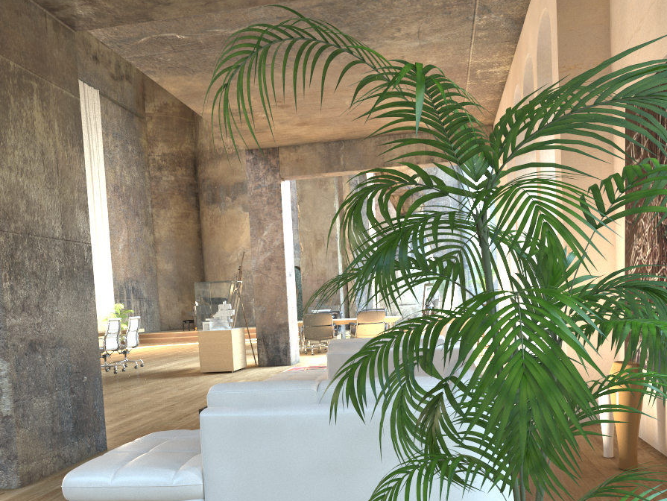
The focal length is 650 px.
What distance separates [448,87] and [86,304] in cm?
422

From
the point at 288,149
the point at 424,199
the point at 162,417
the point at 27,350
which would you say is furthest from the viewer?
the point at 288,149

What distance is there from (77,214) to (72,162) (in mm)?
384

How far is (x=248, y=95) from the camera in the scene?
6.58 feet

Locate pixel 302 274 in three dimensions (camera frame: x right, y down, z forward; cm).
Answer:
(-89, 70, 1872)

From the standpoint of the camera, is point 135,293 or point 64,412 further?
point 135,293

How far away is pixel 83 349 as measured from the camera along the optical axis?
4.90m

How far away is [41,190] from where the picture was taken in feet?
15.1

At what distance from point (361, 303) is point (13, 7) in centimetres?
1368

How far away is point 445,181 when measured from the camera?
17.7m

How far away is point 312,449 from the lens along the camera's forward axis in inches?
107

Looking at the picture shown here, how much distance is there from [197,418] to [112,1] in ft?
12.1

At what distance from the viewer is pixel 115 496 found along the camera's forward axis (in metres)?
2.84

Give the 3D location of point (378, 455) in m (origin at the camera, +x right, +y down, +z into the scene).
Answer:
(0.19, 0.86, 2.68)

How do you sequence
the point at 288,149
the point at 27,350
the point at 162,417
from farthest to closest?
the point at 288,149 → the point at 162,417 → the point at 27,350

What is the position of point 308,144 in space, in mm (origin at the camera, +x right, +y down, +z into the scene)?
(-430, -1810, 11752)

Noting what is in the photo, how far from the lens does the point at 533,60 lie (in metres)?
6.59

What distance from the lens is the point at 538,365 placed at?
1.30 metres

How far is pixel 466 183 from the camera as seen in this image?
1.74 metres

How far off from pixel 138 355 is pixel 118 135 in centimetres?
1068

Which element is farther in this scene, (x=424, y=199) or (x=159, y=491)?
(x=159, y=491)

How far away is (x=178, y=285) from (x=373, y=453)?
82.1 feet

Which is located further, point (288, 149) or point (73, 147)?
point (288, 149)
